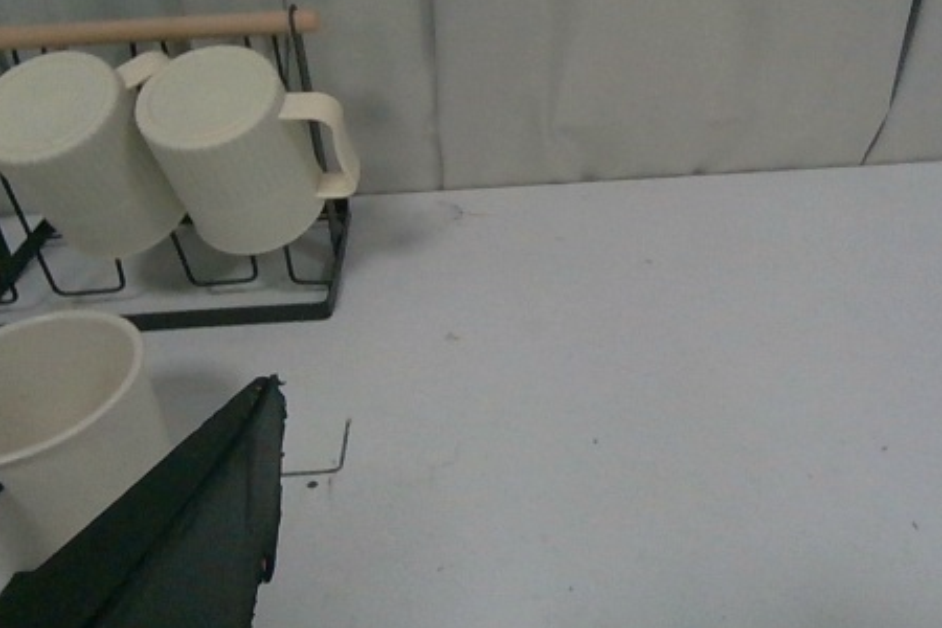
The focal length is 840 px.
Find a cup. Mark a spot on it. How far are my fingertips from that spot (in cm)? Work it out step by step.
Where the fingertips would meet: at (587, 381), depth ≈ 10.0 cm
Cup: at (225, 132), depth ≈ 41.9 cm
Ahead = object depth - fingertip depth = 41.9 - 10.0 = 31.9 cm
Right of the fingertips ≈ -15.7 cm
Down from the fingertips ≈ -5.3 cm
Total distance = sqrt(ahead^2 + right^2 + down^2) = sqrt(31.9^2 + (-15.7)^2 + (-5.3)^2) = 35.9 cm
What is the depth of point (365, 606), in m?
0.354
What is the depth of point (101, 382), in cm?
39.2
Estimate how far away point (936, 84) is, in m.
0.616
